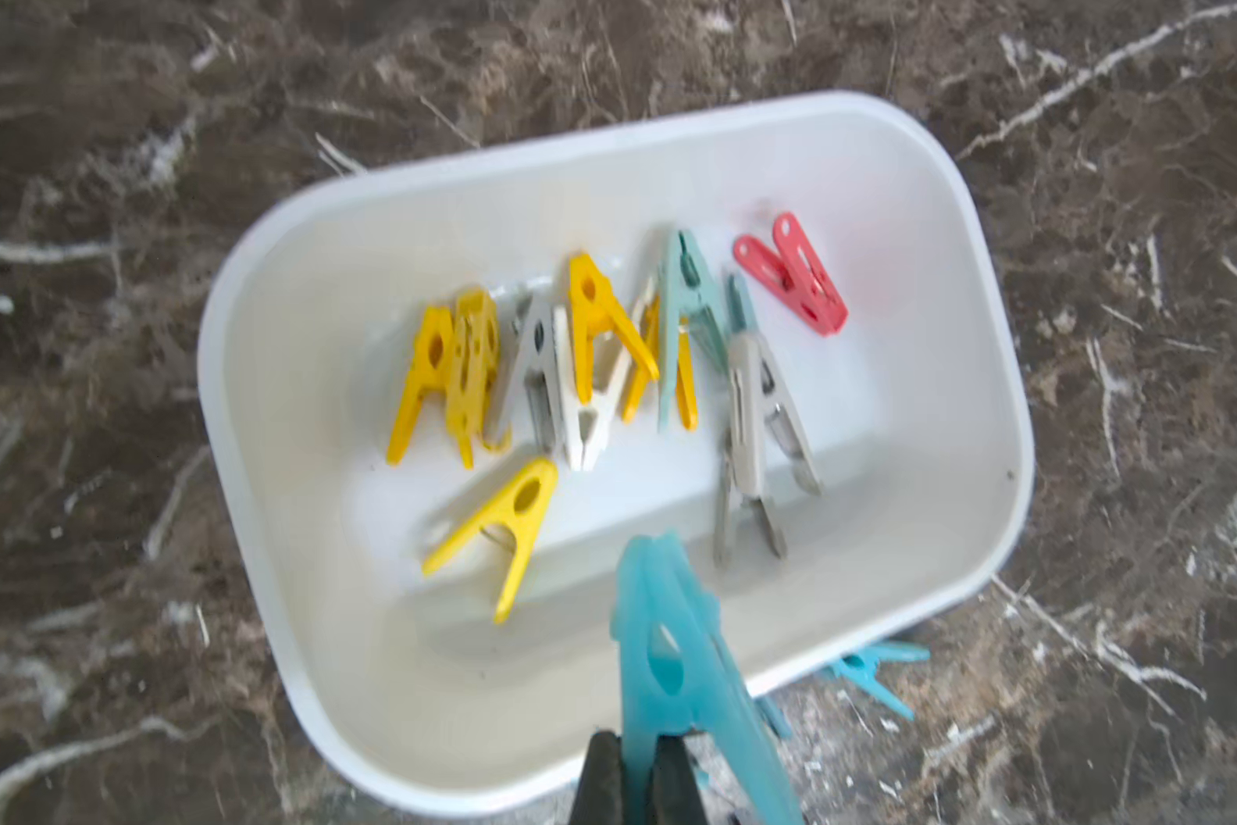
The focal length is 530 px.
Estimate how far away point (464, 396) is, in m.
0.180
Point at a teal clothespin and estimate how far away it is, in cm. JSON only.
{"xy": [683, 691], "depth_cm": 7.8}
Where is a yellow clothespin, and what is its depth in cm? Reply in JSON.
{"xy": [517, 508], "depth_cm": 19.7}
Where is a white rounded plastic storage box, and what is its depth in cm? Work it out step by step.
Position in the image: (454, 710)
Opposite edges: (239, 543), (1009, 334)
Size in pixels = sqrt((1009 - 239)^2 + (543 - 334)^2) = 798 px
Actual size: about 24.3 cm
Distance = focal length * actual size / size in pixels = 530 * 24.3 / 798 = 16.1 cm
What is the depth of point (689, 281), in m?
0.204
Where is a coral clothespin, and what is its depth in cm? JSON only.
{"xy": [793, 274], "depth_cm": 21.5}
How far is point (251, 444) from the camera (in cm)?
13.5
